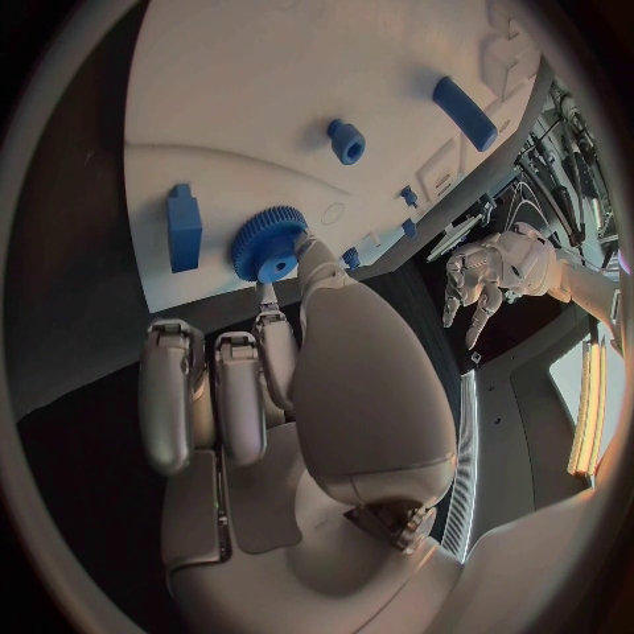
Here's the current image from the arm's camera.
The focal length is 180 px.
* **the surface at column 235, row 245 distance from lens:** 4 in
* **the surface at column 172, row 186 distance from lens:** 2 in
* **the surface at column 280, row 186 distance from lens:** 4 in
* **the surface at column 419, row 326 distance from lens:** 58 in
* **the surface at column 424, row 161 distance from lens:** 5 in
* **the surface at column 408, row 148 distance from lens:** 4 in
